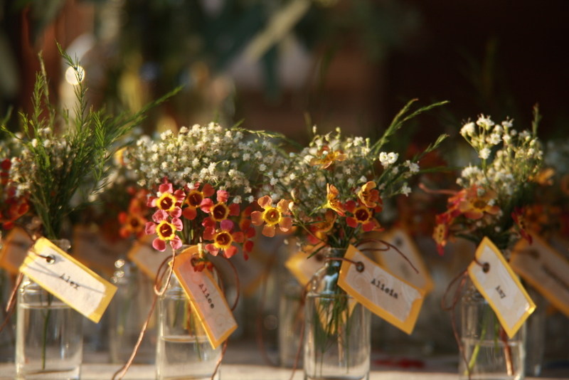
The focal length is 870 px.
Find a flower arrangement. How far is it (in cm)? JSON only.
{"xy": [338, 186], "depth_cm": 38.9}
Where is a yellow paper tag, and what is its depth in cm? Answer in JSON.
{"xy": [205, 298], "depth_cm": 38.6}
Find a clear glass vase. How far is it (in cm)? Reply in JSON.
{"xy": [131, 314], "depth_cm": 46.9}
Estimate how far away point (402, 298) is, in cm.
39.8
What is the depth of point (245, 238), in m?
0.39
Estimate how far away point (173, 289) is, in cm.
40.0
